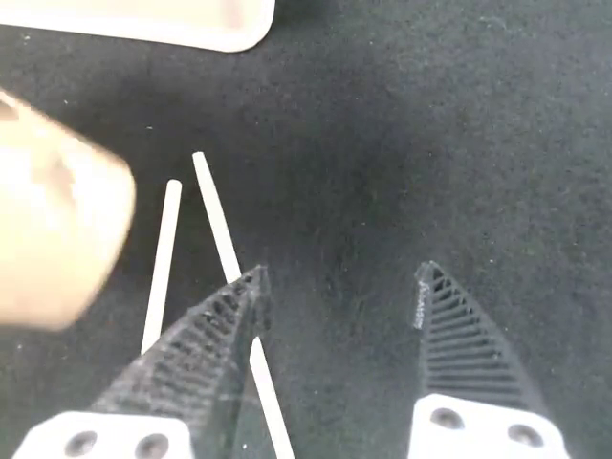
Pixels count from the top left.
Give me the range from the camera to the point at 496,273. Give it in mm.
roughly 172 millimeters

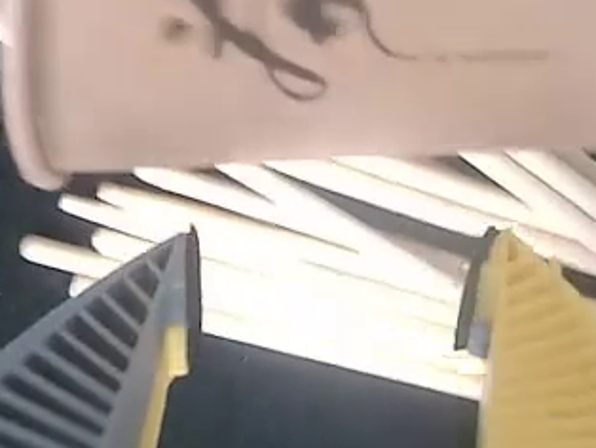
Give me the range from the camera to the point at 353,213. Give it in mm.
roughly 190 millimeters

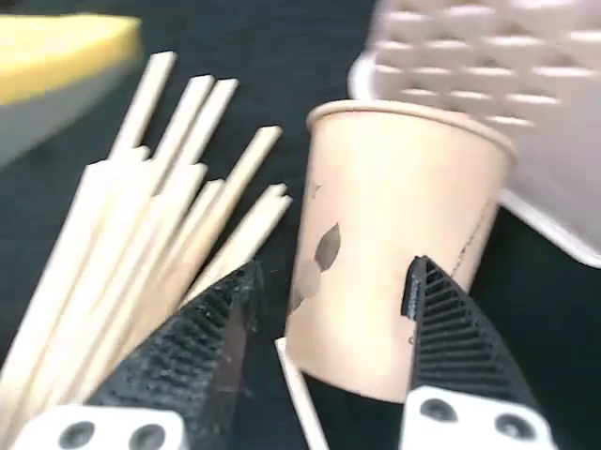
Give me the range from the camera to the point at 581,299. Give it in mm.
roughly 180 millimeters

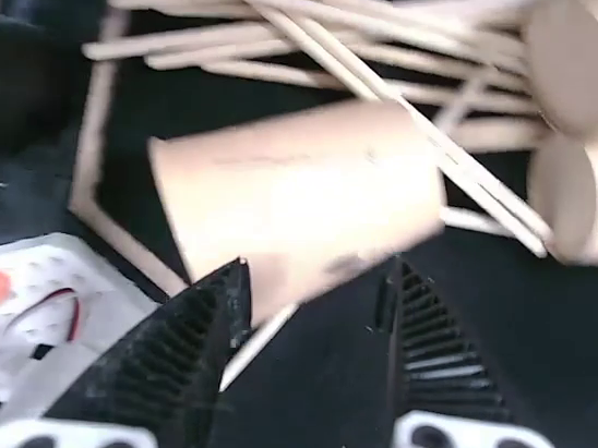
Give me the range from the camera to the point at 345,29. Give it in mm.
roughly 200 millimeters

